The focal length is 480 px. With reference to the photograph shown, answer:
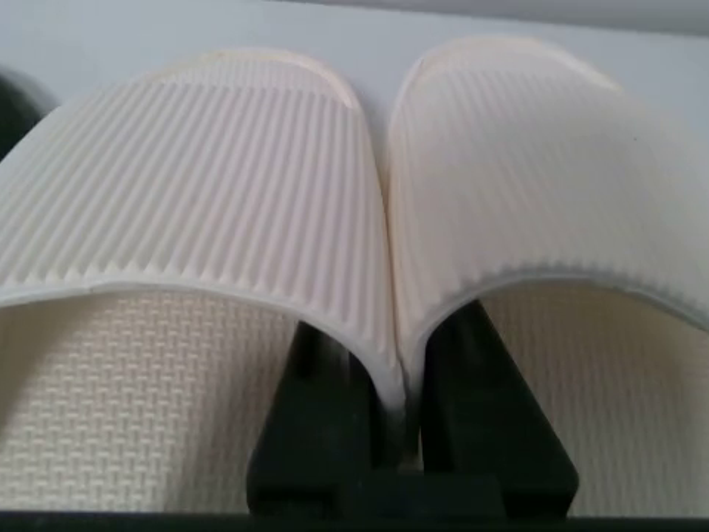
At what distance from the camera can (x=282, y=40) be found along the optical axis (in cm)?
24.0

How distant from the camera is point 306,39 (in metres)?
0.242

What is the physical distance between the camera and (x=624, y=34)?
259 millimetres

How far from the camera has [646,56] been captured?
0.841 ft

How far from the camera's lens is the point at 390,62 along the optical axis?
0.236 meters
